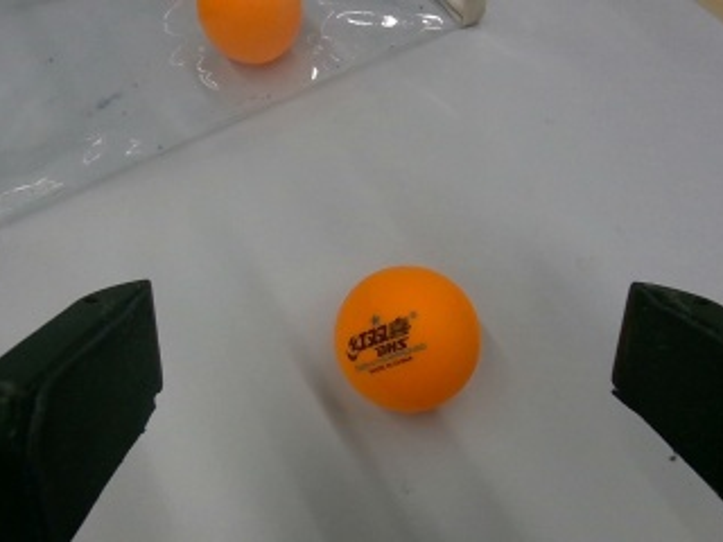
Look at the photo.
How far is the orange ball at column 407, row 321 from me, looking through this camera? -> 11.8 cm
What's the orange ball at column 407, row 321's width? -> 3.7 cm
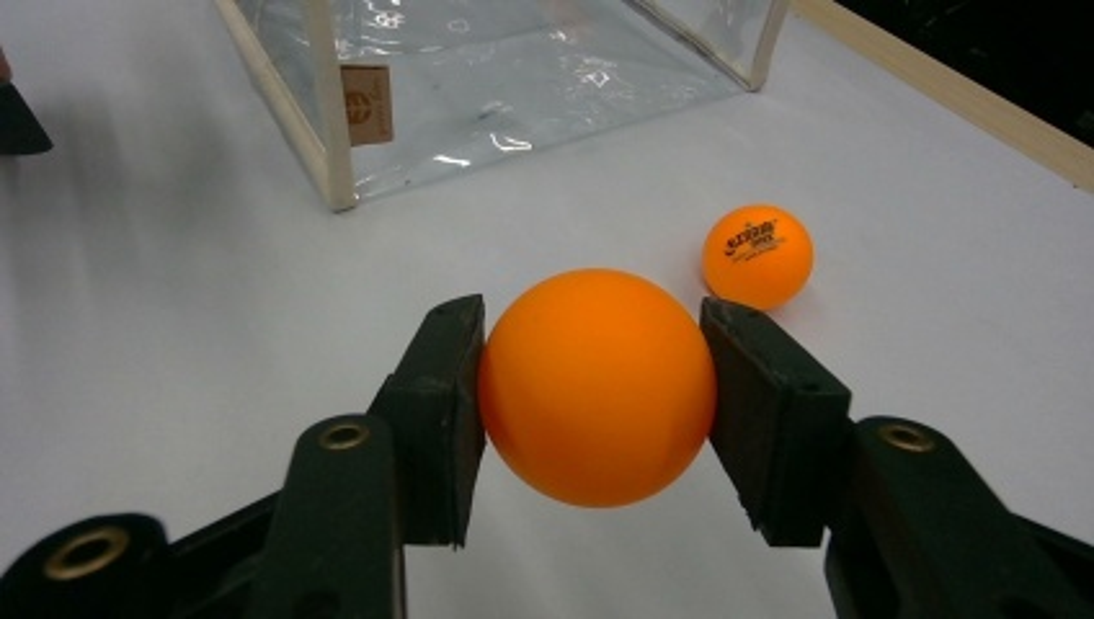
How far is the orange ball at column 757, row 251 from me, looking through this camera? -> 19.6 cm
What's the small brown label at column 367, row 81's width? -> 1.6 cm
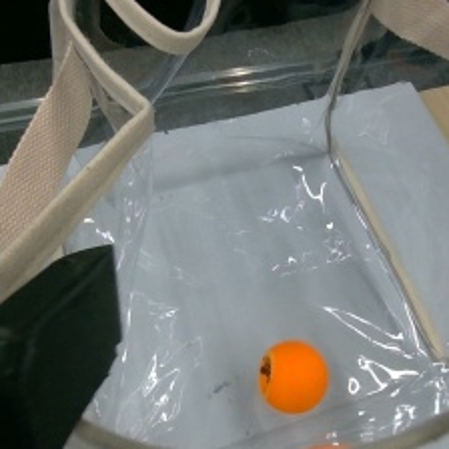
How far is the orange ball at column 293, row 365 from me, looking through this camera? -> 26.8 cm
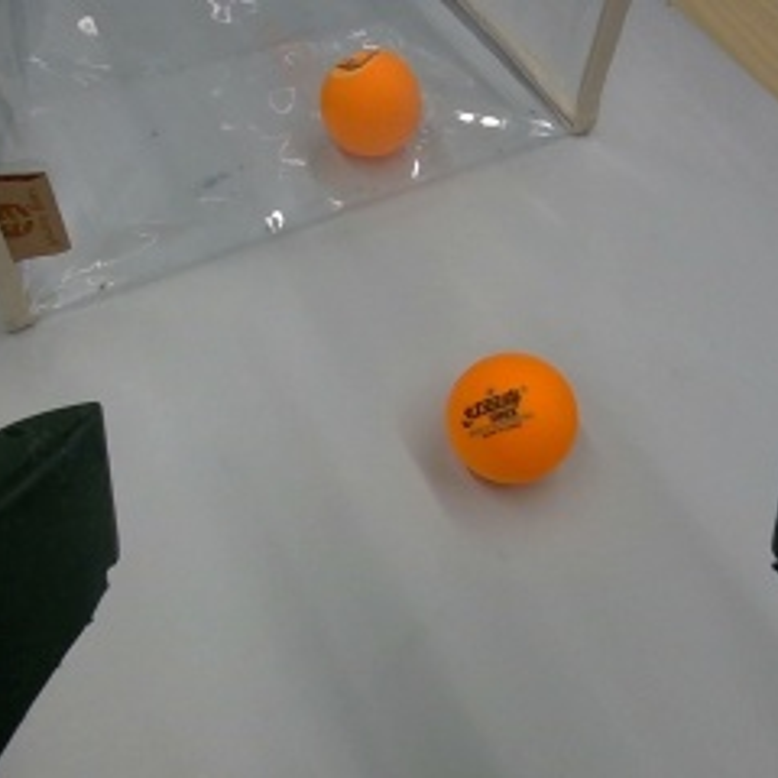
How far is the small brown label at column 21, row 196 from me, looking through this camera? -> 20.5 cm
